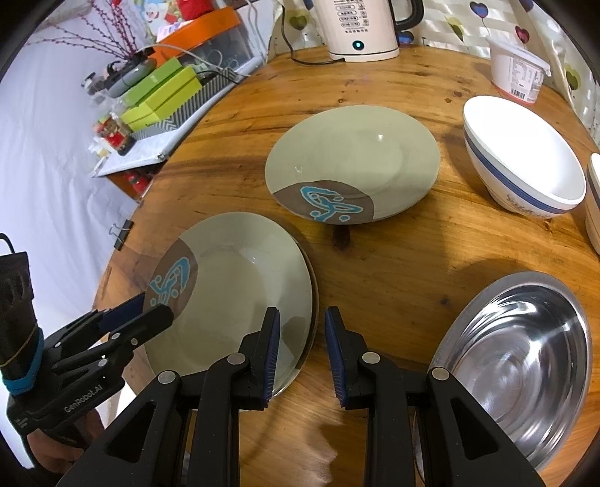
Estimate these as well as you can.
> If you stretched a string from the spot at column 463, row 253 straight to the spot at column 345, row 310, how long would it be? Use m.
0.09 meters
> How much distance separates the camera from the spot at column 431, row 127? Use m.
0.18 meters
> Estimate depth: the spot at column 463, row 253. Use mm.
129 millimeters
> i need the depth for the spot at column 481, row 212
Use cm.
13 centimeters
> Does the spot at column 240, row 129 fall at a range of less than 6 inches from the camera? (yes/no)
no
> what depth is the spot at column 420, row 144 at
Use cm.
16 centimeters
